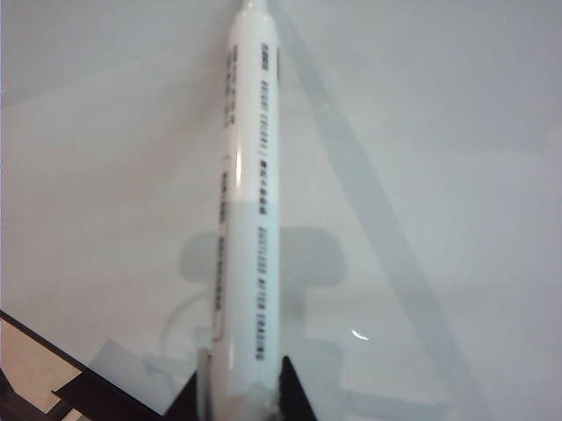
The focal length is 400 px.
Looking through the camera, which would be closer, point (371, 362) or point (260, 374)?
point (260, 374)

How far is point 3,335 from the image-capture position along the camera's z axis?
0.431 meters

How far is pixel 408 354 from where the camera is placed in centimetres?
18.5

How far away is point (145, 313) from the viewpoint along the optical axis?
27.9cm

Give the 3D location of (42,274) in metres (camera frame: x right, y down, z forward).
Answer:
(-0.195, 0.053, 0.321)

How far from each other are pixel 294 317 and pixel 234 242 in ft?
0.408

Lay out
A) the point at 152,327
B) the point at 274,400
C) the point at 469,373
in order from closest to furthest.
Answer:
the point at 274,400 → the point at 469,373 → the point at 152,327

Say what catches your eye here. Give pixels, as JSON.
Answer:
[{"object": "marker pen", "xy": [246, 210]}]

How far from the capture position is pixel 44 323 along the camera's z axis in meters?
0.385

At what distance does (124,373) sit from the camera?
0.361 metres

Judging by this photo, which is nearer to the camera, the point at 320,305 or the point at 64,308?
the point at 320,305

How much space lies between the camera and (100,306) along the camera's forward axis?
306 millimetres

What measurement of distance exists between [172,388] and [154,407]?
0.064 metres

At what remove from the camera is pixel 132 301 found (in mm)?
278

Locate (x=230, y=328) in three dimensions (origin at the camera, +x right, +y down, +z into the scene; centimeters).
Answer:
(-1.2, 2.6, 8.7)

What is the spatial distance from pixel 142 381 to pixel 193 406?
0.315 meters

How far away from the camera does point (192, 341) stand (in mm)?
271

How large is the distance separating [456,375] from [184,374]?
0.666 feet
